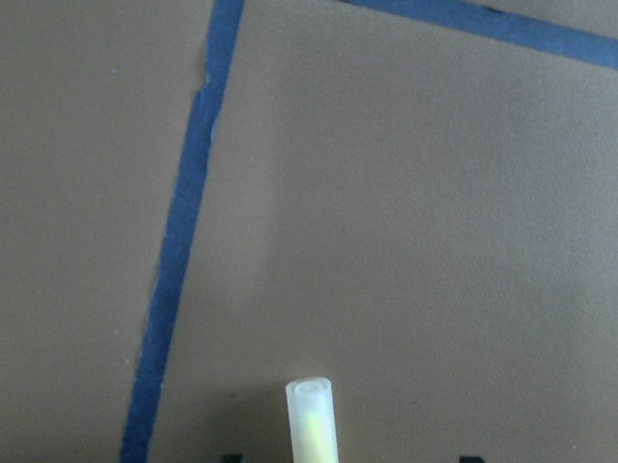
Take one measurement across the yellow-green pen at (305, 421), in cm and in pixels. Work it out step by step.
True size ≈ 1.6 cm
Edges: (289, 423), (334, 419)
Size in pixels = √((334 − 289)² + (423 − 419)²) = 45 px
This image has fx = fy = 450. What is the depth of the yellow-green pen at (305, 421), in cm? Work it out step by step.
Distance = focal length × true size ÷ size in pixels = 450 × 1.6 ÷ 45 = 16.0 cm
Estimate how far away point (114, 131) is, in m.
0.153
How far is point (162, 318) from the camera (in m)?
0.157
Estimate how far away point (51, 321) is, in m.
0.156
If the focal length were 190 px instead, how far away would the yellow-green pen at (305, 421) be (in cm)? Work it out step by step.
Distance = focal length × true size ÷ size in pixels = 190 × 1.6 ÷ 45 = 6.8 cm
